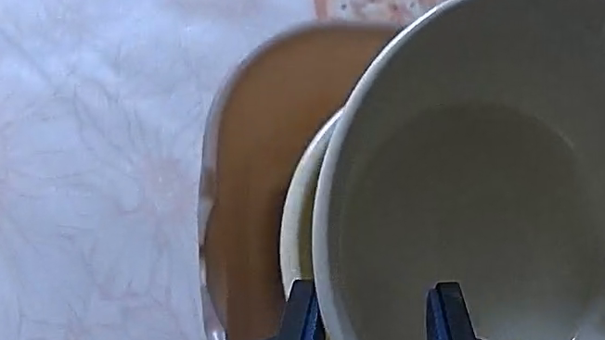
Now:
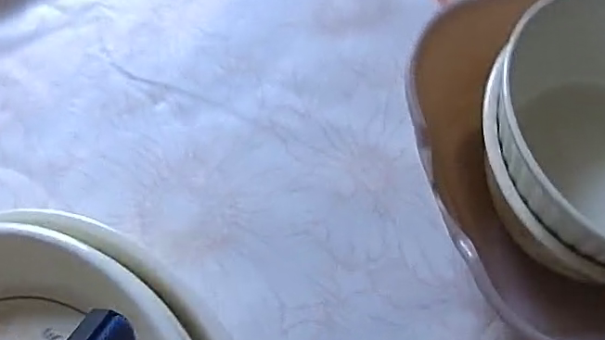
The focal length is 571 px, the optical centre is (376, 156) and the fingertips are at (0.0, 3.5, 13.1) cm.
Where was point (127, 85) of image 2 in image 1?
out of view
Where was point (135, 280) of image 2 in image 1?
out of view
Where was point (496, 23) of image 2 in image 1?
[366, 56]
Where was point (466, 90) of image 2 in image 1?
[303, 129]
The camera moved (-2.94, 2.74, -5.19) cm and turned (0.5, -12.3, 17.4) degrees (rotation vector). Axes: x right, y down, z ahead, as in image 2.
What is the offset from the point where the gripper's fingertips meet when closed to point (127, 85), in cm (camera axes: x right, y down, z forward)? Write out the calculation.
Match in image 1: out of view, so can't triangulate
Estimated depth ≈ 31.1 cm
Right of the camera ≈ -14.6 cm
Down from the camera ≈ -4.2 cm
From the fingertips = (right, down, depth) − fingertips = (-14.6, -4.2, 31.1) − (0.0, 3.5, 13.1) = (-14.6, -7.7, 18.0) cm
Would closing now pinch that exact spot? no
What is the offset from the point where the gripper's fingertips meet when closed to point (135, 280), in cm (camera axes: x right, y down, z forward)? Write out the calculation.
Match in image 1: out of view, so can't triangulate
Estimated depth ≈ 21.5 cm
Right of the camera ≈ -9.9 cm
Down from the camera ≈ 5.1 cm
From the fingertips = (right, down, depth) − fingertips = (-9.9, 5.1, 21.5) − (0.0, 3.5, 13.1) = (-9.9, 1.6, 8.4) cm
Would closing now pinch that exact spot? no
